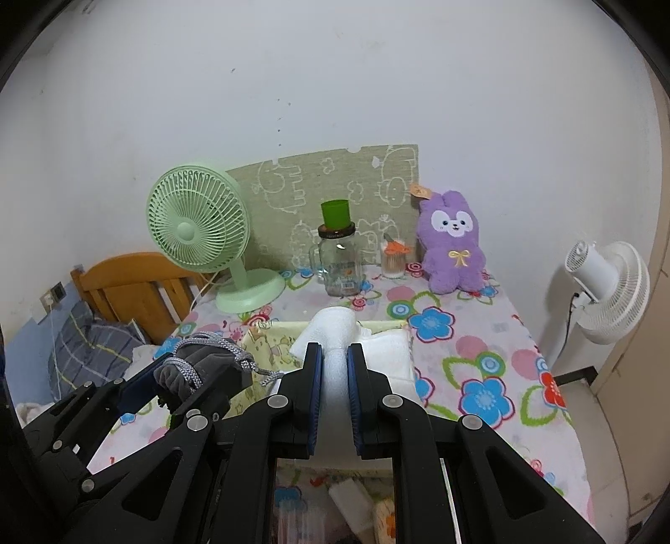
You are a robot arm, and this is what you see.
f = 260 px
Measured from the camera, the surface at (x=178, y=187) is 0.349m away.
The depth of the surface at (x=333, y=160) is 0.520m.
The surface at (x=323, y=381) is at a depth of 0.109m.
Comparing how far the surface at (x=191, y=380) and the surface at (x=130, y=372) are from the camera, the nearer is the surface at (x=191, y=380).
